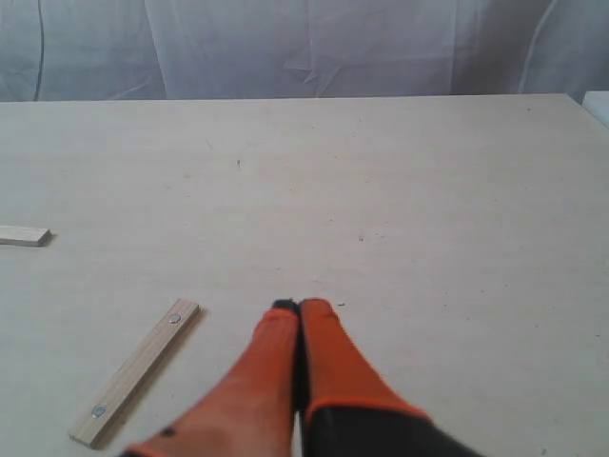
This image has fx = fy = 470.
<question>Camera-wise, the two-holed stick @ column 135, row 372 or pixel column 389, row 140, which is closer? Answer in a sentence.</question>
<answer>Of the two, the two-holed stick @ column 135, row 372 and pixel column 389, row 140, the one nearest the camera is the two-holed stick @ column 135, row 372.</answer>
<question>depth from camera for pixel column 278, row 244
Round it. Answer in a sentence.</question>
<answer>The distance from the camera to pixel column 278, row 244 is 0.41 m.</answer>
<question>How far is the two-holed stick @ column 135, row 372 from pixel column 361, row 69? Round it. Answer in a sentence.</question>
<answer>The Euclidean distance from the two-holed stick @ column 135, row 372 to pixel column 361, row 69 measures 0.58 m.</answer>
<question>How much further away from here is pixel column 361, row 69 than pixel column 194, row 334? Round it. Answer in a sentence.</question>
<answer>The front-to-back separation from pixel column 194, row 334 back to pixel column 361, row 69 is 0.41 m.</answer>
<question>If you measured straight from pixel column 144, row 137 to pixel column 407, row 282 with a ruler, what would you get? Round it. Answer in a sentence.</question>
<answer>A straight line from pixel column 144, row 137 to pixel column 407, row 282 would be 0.38 m long.</answer>
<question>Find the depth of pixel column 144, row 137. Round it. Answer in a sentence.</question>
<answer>The distance between the lens and pixel column 144, row 137 is 0.58 m.</answer>
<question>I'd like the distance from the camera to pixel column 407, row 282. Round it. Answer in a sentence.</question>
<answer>Pixel column 407, row 282 sits 0.37 m from the camera.</answer>
